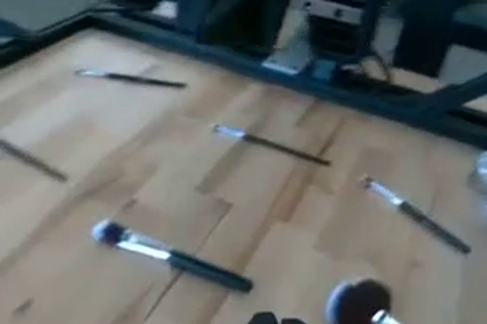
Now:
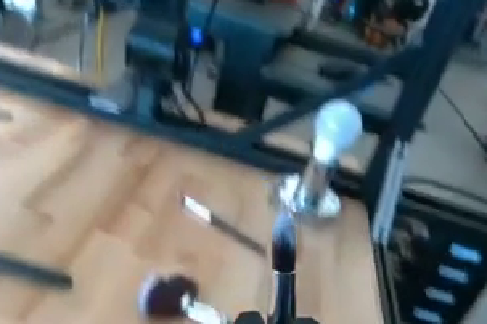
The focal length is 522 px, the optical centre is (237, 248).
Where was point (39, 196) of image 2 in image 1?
[215, 178]
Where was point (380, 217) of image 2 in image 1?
out of view
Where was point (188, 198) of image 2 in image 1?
[373, 178]
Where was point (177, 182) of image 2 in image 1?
[361, 158]
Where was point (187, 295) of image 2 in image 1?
[379, 306]
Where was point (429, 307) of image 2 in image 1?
out of view
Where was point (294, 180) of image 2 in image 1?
out of view
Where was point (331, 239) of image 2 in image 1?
out of view
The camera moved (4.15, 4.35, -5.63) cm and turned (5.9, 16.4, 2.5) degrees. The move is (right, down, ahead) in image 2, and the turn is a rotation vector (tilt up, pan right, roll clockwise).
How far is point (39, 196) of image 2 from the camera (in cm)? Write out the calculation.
Match in image 1: (215, 178)
Lens distortion: small
Corrected for the turn = (215, 178) rotated by (-5.9, -16.4, -2.5) degrees = (58, 235)
Shift in y = 235 - 196 = 39 px
Pixels from centre = 235 - 248 = -13 px
Depth = (focal length · move down - pixels from centre · move ahead) / shift = (522 · 4.35 - (-13) · (-5.63)) / 39 = (2270.7 - 73.19) / 39 = 2197.51 / 39 = 56.3 cm
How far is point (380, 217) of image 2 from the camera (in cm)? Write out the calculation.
Match in image 1: out of view, so can't triangulate
Depth by eye ≈ 70.9 cm
